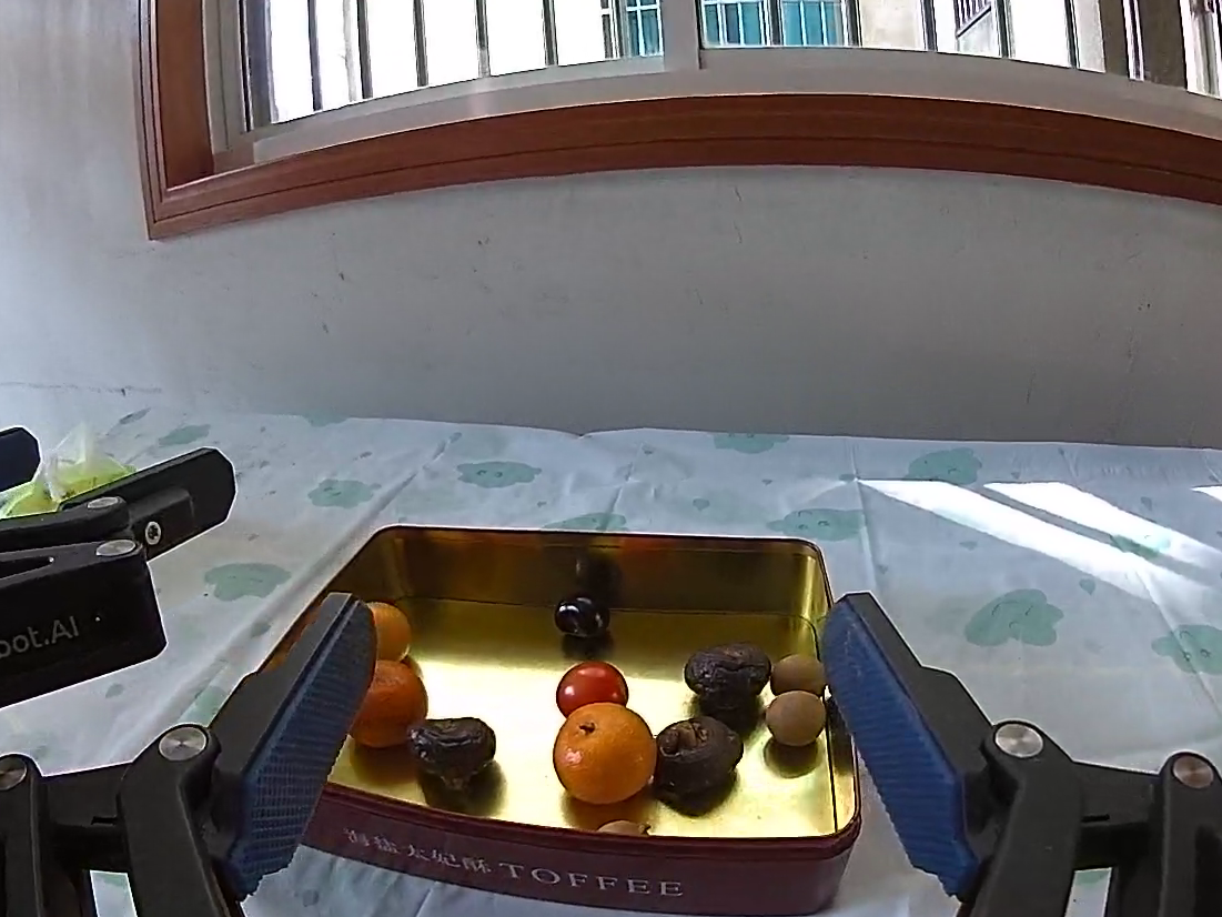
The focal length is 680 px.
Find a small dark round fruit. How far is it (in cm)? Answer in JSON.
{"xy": [582, 617], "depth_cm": 33.2}
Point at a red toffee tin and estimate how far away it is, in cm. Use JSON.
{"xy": [593, 876], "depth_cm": 18.6}
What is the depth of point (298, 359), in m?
0.828
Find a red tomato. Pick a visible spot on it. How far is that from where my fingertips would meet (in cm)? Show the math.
Where the fingertips would meet: pixel (603, 610), depth ≈ 12.9 cm
Red tomato: pixel (593, 689), depth ≈ 27.5 cm
Ahead = object depth - fingertip depth = 27.5 - 12.9 = 14.6 cm
Right of the fingertips ≈ -0.3 cm
Down from the fingertips ≈ 7.7 cm
Distance = sqrt(ahead^2 + right^2 + down^2) = sqrt(14.6^2 + (-0.3)^2 + 7.7^2) = 16.5 cm
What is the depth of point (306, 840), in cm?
21.4
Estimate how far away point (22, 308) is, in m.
1.035
